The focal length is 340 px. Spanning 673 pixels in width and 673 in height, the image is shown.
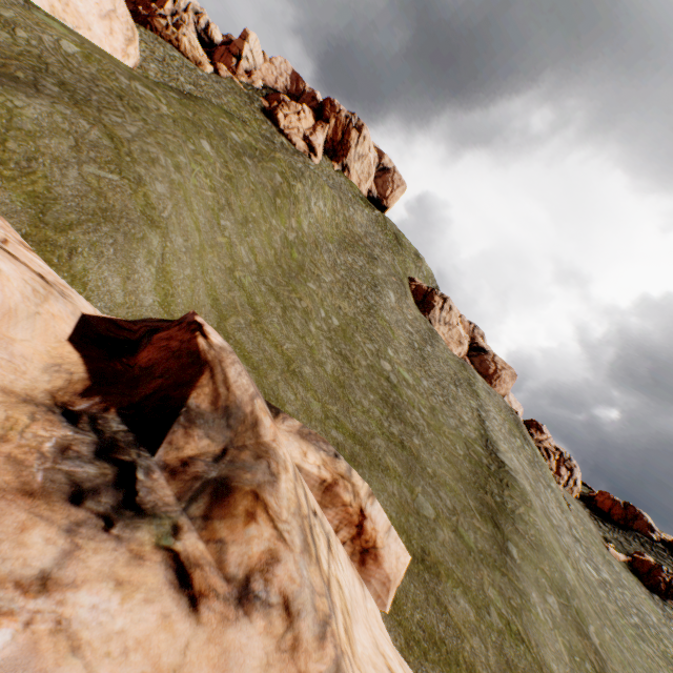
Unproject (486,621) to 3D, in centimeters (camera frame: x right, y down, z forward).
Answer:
(562, 1071, 1262)

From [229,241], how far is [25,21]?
12.1 metres

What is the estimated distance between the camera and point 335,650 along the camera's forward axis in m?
5.24

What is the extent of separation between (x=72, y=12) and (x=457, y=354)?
53034 millimetres

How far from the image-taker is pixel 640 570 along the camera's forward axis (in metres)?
39.2

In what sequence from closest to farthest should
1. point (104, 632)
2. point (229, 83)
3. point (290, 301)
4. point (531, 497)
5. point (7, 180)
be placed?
point (104, 632) → point (7, 180) → point (290, 301) → point (531, 497) → point (229, 83)

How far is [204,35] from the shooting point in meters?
65.3

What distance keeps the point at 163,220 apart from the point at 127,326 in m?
5.53

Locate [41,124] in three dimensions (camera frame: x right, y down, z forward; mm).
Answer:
(-9259, -6651, 10562)

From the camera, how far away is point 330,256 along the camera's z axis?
3594 centimetres

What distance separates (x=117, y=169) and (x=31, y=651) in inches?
538

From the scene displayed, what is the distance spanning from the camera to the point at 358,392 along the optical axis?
21.4 meters

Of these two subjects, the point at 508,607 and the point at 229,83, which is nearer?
the point at 508,607

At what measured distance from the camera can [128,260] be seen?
36.2 ft

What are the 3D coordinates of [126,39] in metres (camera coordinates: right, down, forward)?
(-14.67, -20.77, 23.53)

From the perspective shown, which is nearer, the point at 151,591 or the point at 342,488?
the point at 151,591

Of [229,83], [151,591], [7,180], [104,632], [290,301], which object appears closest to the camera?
[104,632]

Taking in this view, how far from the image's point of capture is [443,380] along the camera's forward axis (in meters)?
36.8

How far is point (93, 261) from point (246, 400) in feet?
21.2

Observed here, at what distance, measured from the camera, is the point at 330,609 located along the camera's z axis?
5.86m

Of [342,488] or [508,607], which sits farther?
[508,607]

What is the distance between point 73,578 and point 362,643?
5.74 m

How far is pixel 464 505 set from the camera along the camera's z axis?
62.3 ft
